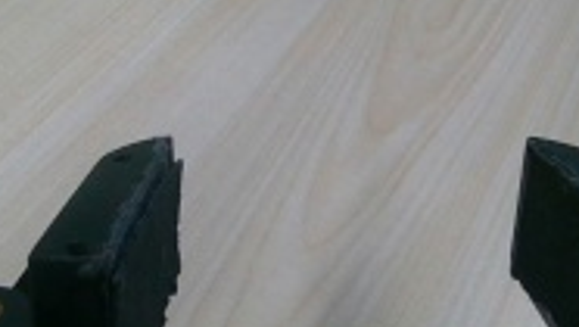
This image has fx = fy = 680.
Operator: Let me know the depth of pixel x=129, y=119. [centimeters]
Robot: 18.8
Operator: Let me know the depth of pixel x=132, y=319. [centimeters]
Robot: 7.7
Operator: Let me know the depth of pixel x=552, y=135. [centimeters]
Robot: 20.5
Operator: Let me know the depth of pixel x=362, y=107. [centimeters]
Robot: 20.2
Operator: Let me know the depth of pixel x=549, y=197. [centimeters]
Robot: 9.3
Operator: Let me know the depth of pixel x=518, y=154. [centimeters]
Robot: 19.9
